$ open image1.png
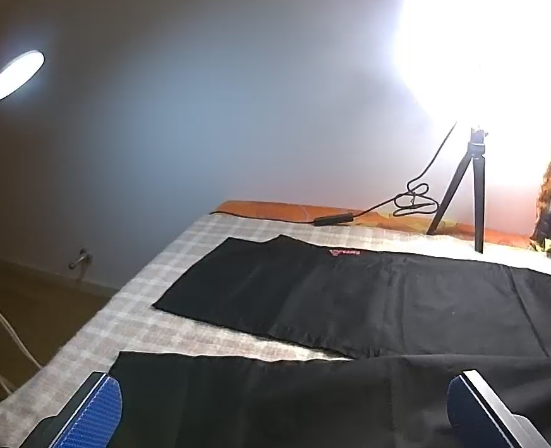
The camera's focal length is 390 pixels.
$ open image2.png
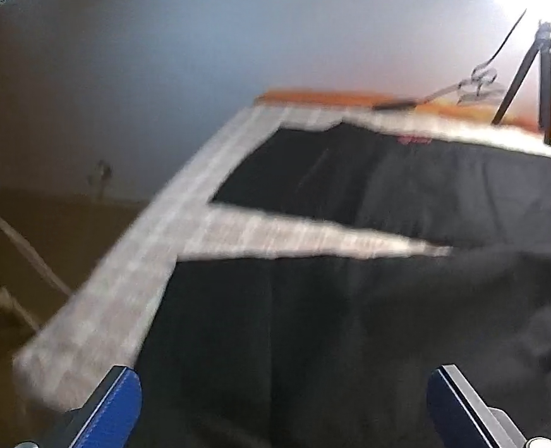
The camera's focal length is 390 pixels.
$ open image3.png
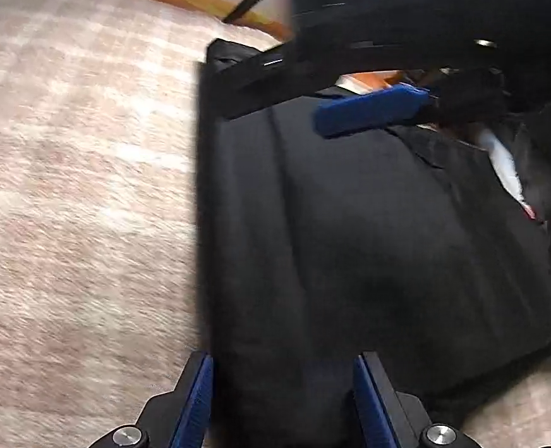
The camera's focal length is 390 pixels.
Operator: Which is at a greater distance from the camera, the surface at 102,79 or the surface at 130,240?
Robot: The surface at 102,79
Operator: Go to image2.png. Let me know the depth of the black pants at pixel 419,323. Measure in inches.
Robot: 9.7 inches
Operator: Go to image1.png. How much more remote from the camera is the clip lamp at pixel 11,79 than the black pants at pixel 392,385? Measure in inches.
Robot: 3.6 inches
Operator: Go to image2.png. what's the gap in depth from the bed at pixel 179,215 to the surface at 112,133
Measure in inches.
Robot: 19.1 inches
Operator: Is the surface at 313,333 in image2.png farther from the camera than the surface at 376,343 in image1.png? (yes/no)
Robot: No
